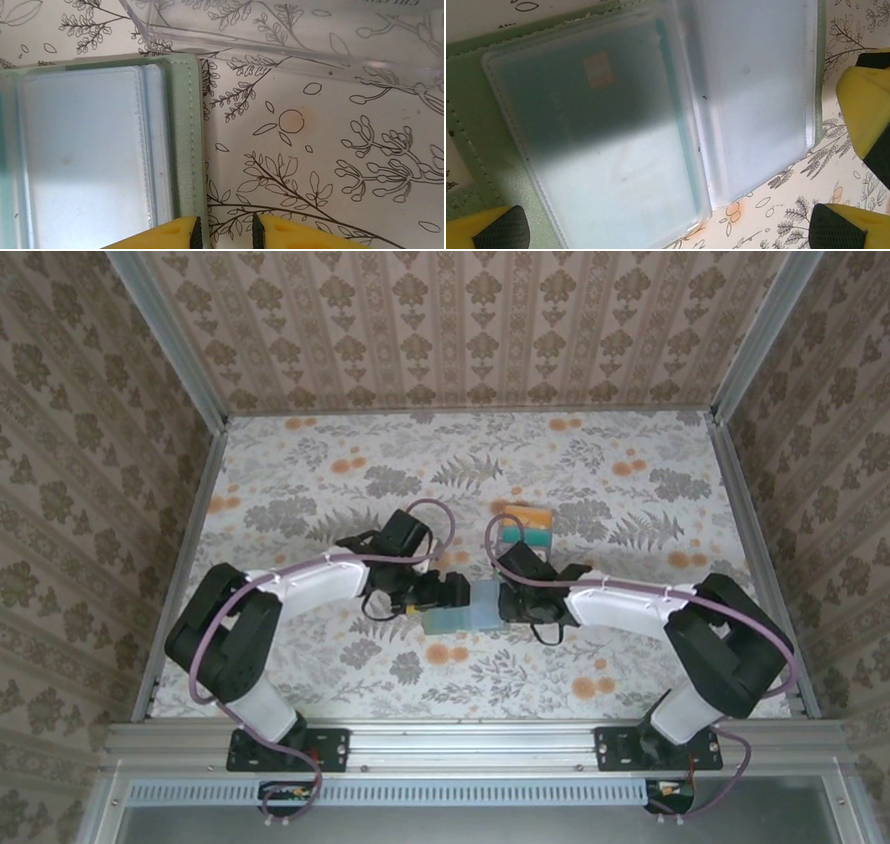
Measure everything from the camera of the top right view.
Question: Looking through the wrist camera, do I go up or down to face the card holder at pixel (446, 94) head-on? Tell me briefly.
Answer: Up, in the image.

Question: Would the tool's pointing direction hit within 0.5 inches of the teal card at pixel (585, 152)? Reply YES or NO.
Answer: NO.

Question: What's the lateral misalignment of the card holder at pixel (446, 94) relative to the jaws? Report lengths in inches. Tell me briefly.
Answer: 2.4 inches left, more or less.

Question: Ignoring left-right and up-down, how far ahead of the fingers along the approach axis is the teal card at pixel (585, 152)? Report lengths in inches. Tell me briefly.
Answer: 1.0 inches.

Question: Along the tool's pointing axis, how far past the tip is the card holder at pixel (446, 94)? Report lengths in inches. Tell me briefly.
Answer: Still 0.4 inches.

